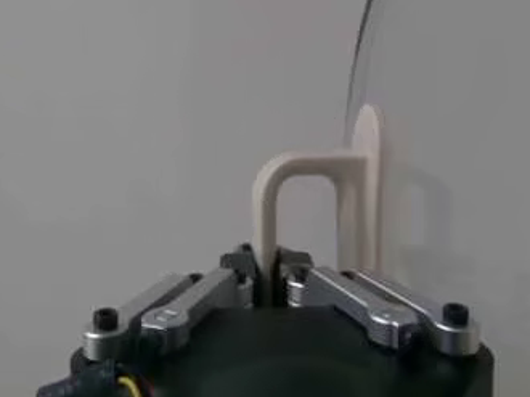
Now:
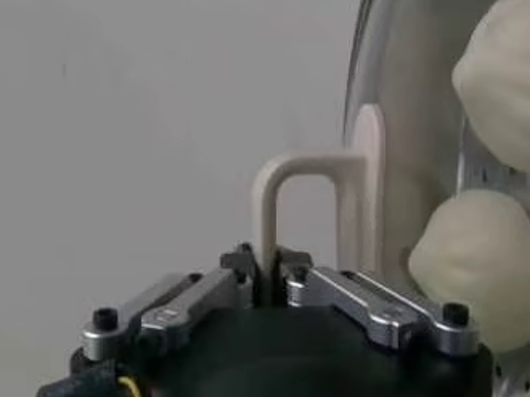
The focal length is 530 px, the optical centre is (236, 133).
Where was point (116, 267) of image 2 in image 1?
out of view
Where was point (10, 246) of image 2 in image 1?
out of view
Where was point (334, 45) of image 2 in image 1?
out of view
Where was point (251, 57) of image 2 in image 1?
out of view
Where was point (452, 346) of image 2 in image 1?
on the gripper
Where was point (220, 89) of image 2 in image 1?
out of view
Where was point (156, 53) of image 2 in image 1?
out of view
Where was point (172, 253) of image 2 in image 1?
out of view
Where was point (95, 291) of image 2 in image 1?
out of view
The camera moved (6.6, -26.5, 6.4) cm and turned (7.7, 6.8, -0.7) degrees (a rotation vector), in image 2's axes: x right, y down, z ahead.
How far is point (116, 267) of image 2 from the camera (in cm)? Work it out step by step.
In image 1: out of view, so can't triangulate
Estimated depth ≈ 49.6 cm
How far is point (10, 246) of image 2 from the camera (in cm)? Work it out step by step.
In image 1: out of view, so can't triangulate
Estimated depth ≈ 49.4 cm
